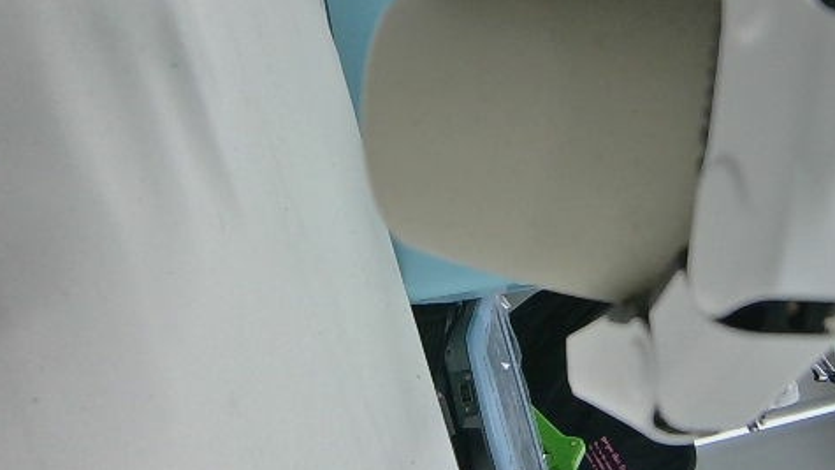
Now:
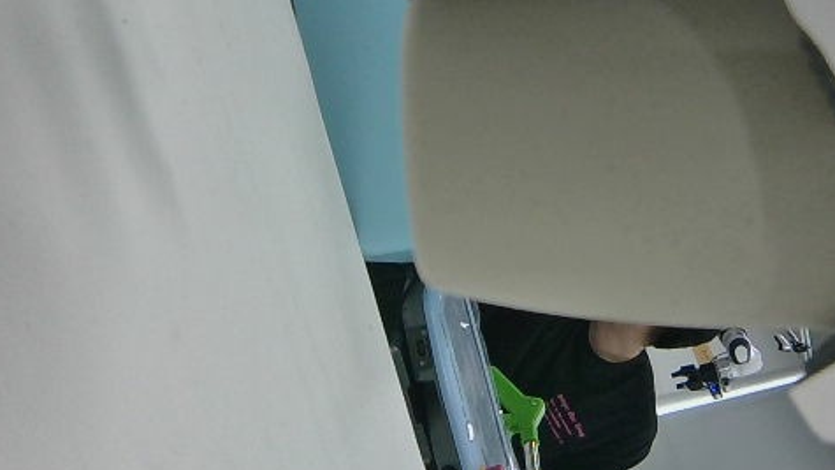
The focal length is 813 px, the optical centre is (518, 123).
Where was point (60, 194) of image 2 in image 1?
[191, 382]
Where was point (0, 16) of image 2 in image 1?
[136, 203]
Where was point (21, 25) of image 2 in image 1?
[154, 208]
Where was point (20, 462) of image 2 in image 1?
out of view
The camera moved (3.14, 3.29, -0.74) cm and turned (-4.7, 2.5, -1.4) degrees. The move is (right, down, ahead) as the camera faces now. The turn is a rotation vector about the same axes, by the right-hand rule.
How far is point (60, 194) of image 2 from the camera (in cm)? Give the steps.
Match in image 1: (191, 382)
Lens distortion: small
With the camera's turn undone = (191, 382) rotated by (4.7, -2.5, 1.4) degrees = (151, 306)
Shift in y = 306 - 194 = 112 px
Pixels from centre = 306 - 123 = 183 px
Depth = (focal length × move down - pixels from centre × move ahead) / shift = (813 × 3.29 - 183 × (-0.74)) / 112 = (2674.77 - (-135.42)) / 112 = 2810.19 / 112 = 25.1 cm
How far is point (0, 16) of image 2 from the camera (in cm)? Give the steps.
Match in image 1: (136, 203)
Lens distortion: small
With the camera's turn undone = (136, 203) rotated by (4.7, -2.5, 1.4) degrees = (92, 127)
Shift in y = 127 - 16 = 111 px
Pixels from centre = 127 - 123 = 4 px
Depth = (focal length × move down - pixels from centre × move ahead) / shift = (813 × 3.29 - 4 × (-0.74)) / 111 = (2674.77 - (-2.96)) / 111 = 2677.73 / 111 = 24.1 cm
